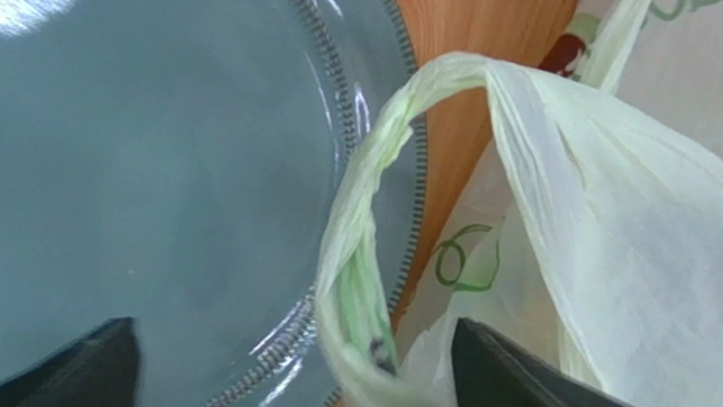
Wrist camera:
Pixel (x=171, y=291) lies at roughly 0.221 metres from the camera.
Measured point to point, pixel (x=251, y=158) and pixel (x=309, y=71) are 0.037 metres apart.
Between pixel (x=309, y=71) and pixel (x=592, y=240), the one closer to the camera is pixel (x=592, y=240).
In the real scene, pixel (x=428, y=118) and pixel (x=171, y=291) are separated by 0.124 metres, point to point.
